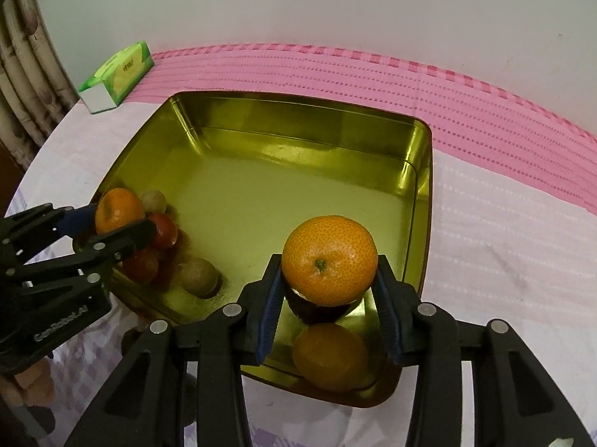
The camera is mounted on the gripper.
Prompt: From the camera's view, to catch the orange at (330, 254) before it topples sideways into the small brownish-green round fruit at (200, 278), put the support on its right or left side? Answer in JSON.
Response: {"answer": "left"}

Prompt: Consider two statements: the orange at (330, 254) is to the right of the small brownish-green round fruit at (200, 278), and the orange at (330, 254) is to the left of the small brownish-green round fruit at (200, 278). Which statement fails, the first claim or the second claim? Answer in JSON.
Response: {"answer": "the second claim"}

